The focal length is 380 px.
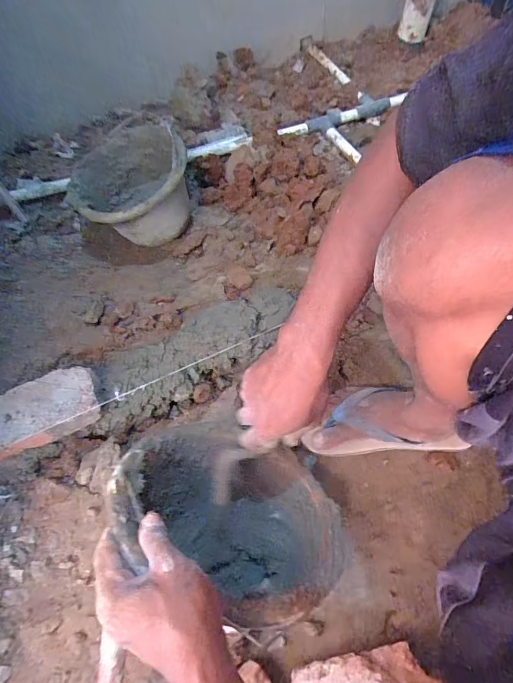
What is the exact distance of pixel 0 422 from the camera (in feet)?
1.985

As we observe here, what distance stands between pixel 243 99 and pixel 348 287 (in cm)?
106.0

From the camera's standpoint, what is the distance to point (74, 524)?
57.0 centimetres

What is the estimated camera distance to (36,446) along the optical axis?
620mm

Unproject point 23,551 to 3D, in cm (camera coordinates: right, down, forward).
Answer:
(-34.1, 30.8, 55.7)

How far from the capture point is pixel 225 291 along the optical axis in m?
0.777

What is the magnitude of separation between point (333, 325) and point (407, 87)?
1.168 m

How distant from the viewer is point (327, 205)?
830 mm

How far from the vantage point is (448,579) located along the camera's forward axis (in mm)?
353

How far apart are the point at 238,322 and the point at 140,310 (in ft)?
0.694

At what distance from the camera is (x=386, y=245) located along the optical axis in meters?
0.243

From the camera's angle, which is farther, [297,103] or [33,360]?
[297,103]

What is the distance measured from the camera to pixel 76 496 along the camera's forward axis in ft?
1.914

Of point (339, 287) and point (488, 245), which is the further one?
point (339, 287)

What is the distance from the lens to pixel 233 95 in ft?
3.715

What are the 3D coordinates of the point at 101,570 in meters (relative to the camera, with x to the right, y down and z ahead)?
(-0.122, 0.180, 0.300)

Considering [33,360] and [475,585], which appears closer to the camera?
[475,585]

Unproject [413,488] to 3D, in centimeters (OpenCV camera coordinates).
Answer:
(23.2, 21.8, 56.4)

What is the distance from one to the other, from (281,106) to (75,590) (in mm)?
1270

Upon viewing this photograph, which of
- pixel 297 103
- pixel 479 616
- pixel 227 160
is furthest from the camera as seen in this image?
pixel 297 103

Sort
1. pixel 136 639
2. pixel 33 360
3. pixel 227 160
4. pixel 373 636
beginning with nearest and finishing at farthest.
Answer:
pixel 136 639 → pixel 373 636 → pixel 33 360 → pixel 227 160

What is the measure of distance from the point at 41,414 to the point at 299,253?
1.896 ft

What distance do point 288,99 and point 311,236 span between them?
62.2cm
